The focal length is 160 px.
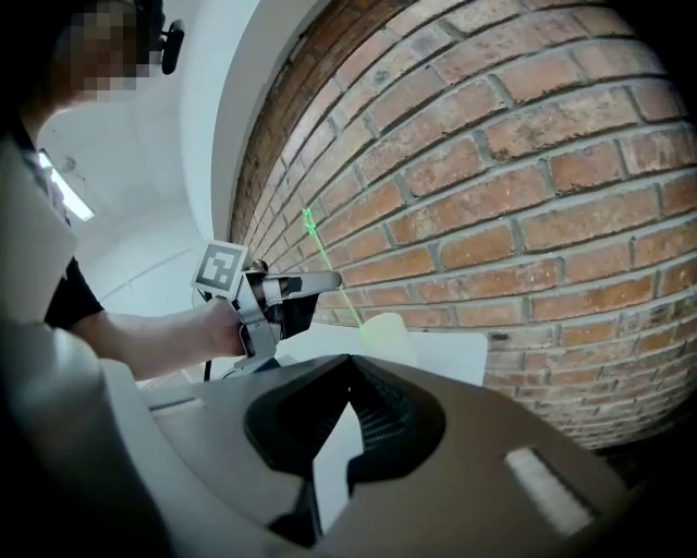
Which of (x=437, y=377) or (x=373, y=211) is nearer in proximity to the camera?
(x=437, y=377)

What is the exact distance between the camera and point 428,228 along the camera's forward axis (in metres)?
0.232

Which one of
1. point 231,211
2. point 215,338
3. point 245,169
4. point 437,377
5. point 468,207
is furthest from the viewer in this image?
point 231,211

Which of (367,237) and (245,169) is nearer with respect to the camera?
(367,237)

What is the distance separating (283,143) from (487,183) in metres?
0.448

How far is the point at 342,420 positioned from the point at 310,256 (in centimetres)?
40.3

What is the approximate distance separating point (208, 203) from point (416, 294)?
0.936m

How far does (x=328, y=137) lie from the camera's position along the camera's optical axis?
0.261 metres

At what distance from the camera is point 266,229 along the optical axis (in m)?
0.606

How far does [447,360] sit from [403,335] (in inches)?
3.63

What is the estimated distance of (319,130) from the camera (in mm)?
263

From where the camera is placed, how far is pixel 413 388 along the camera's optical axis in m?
0.062

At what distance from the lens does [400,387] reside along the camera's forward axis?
6.5cm

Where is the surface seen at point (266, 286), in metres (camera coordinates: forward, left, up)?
(0.186, 0.102, -0.012)

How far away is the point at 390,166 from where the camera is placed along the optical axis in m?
0.223

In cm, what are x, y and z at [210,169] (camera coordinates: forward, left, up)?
(39.6, 47.0, 35.9)

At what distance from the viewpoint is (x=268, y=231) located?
1.973 ft
